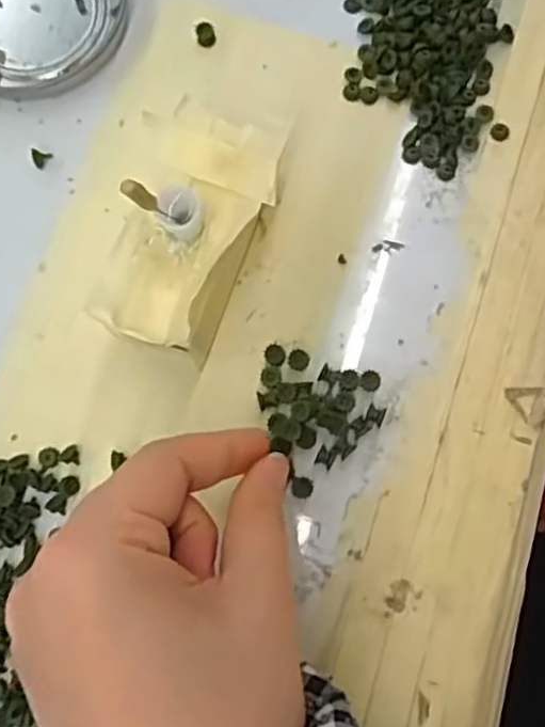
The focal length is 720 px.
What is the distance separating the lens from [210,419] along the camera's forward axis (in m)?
0.258

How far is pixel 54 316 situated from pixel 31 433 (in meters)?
0.044

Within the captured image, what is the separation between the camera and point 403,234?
0.269 m

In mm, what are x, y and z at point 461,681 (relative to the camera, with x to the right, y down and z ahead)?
(64, 108, 243)

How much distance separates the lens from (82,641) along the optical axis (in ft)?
0.538

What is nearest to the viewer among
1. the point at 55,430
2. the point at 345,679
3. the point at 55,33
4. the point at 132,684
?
the point at 132,684

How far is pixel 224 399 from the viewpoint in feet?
0.850

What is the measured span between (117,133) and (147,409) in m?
0.109

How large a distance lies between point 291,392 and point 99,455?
0.234ft

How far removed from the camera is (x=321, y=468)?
256 millimetres

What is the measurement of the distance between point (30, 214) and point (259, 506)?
0.147 meters

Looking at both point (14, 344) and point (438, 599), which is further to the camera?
point (14, 344)

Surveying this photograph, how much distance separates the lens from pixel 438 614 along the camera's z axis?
0.246 m

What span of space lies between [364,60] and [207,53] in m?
0.062

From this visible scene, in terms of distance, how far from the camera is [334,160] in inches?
10.86

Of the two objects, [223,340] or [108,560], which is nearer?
[108,560]

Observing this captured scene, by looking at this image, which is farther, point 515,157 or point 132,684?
point 515,157

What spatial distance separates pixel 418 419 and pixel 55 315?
13.9 centimetres

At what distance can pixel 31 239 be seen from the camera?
27.9cm

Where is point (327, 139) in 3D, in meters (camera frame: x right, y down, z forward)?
(0.022, -0.088, 0.278)

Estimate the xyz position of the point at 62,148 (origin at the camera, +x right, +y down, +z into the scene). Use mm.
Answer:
(-81, -83, 284)

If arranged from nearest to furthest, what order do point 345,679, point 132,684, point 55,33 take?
point 132,684, point 345,679, point 55,33

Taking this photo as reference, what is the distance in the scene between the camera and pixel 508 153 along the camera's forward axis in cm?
27.1
